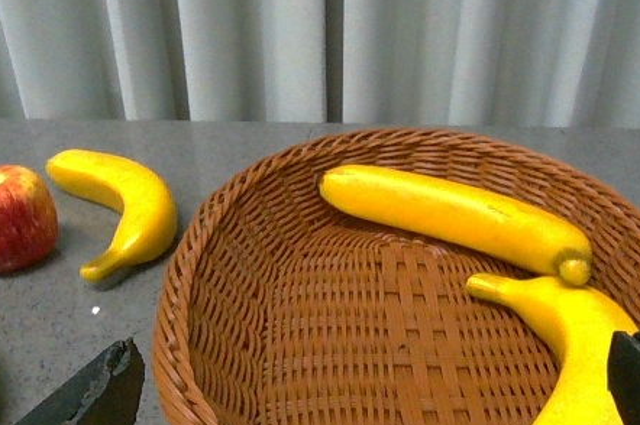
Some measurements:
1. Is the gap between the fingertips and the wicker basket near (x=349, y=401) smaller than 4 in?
No.
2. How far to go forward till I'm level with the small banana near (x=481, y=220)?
0.238 m.
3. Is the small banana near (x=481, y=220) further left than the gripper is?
No.
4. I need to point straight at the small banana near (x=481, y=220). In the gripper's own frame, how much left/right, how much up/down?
0.098 m right / 0.111 m down.
